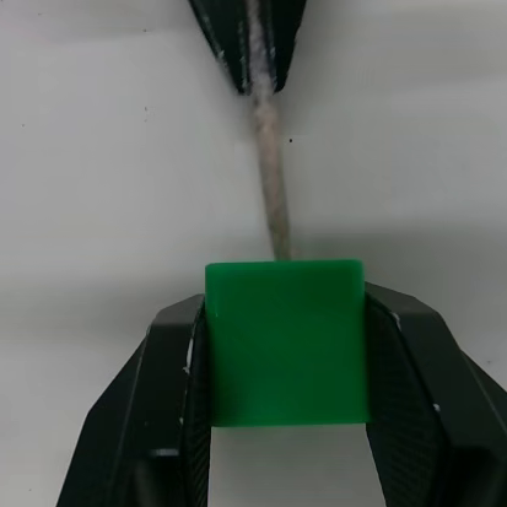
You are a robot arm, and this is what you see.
Side to side, the width of the dark green block is about 2.6 cm.
